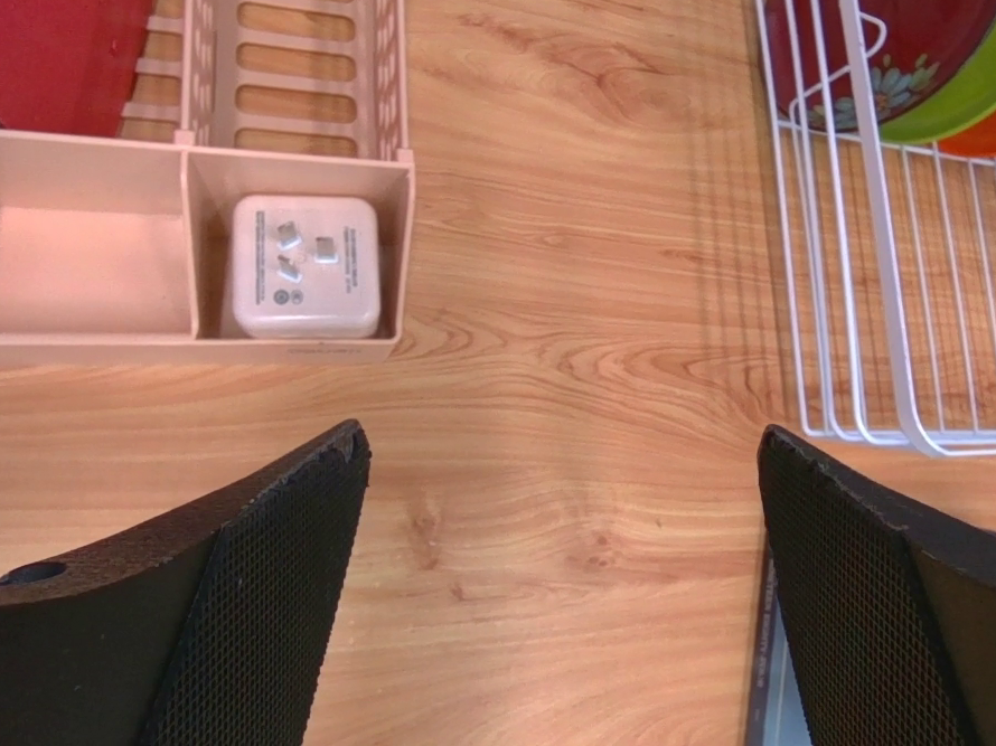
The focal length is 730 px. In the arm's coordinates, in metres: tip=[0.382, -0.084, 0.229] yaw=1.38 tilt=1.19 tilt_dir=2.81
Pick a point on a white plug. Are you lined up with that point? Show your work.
White plug: at (306, 266)
Going straight down, the gripper lands at: (409, 510)
Offset right in the picture ≈ -0.058 m
Offset up in the picture ≈ 0.090 m
Picture right, in the arm's axes = (cos(yaw), sin(yaw)) = (cos(1.38), sin(1.38)) = (0.190, 0.982)
Picture up, in the arm's axes = (-sin(yaw), cos(yaw)) = (-0.982, 0.190)
Move = offset right × picture right + offset up × picture up = -0.058 × (0.190, 0.982) + 0.090 × (-0.982, 0.190) = (-0.099, -0.040) m
Target = tip + move = (0.382, -0.084) + (-0.099, -0.040) = (0.283, -0.124) m
Length of the move = √((-0.099)² + (-0.040)²) = 0.107 m
Lined up (within 0.02 m)? 0.107 ≥ 0.02, so no
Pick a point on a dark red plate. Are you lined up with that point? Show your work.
Dark red plate: at (915, 10)
Going straight down, the gripper lands at: (409, 510)
Offset right in the picture ≈ 0.238 m
Offset up in the picture ≈ 0.269 m
Picture right, in the arm's axes = (cos(yaw), sin(yaw)) = (cos(1.38), sin(1.38)) = (0.190, 0.982)
Picture up, in the arm's axes = (-sin(yaw), cos(yaw)) = (-0.982, 0.190)
Move = offset right × picture right + offset up × picture up = 0.238 × (0.190, 0.982) + 0.269 × (-0.982, 0.190) = (-0.219, 0.285) m
Target = tip + move = (0.382, -0.084) + (-0.219, 0.285) = (0.163, 0.201) m
Length of the move = √((-0.219)² + 0.285²) = 0.359 m
Lined up (within 0.02 m)? 0.359 ≥ 0.02, so no
